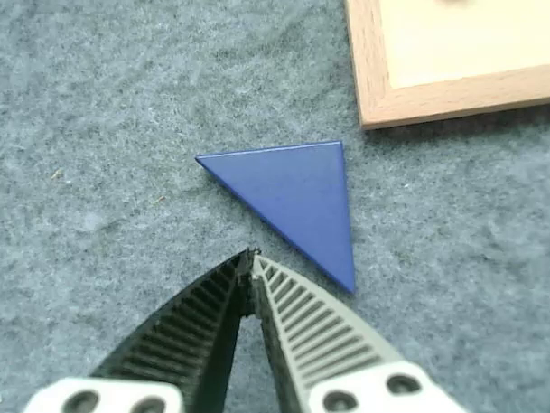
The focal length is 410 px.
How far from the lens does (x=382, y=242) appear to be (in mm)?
126

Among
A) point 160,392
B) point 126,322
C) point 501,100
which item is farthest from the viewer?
point 126,322

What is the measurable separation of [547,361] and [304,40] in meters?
0.121

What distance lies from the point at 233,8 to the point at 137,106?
4.7cm

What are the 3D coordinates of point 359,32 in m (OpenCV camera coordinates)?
(0.025, -0.052, 0.123)

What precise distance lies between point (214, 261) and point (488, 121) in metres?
0.096

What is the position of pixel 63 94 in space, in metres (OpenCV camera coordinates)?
(-0.077, -0.041, 0.148)

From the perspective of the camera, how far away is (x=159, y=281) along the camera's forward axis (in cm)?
13.8

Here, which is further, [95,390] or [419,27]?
[419,27]

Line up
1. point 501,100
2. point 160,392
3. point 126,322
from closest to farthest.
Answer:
point 160,392 → point 501,100 → point 126,322

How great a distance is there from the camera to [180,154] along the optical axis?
0.139m

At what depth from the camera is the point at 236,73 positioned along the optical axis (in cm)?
13.8

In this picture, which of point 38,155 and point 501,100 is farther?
point 38,155

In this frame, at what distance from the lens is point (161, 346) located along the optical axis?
0.291 ft

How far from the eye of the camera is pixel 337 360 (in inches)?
3.20

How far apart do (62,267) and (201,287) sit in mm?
66

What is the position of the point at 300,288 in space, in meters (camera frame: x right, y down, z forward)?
(0.007, 0.021, 0.106)

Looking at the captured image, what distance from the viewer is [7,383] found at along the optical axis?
5.78 inches

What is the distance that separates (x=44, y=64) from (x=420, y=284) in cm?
15.1

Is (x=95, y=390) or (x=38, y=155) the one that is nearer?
(x=95, y=390)

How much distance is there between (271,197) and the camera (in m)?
0.124

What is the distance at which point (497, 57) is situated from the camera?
121 mm

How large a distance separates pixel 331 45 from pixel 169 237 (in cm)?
8.3
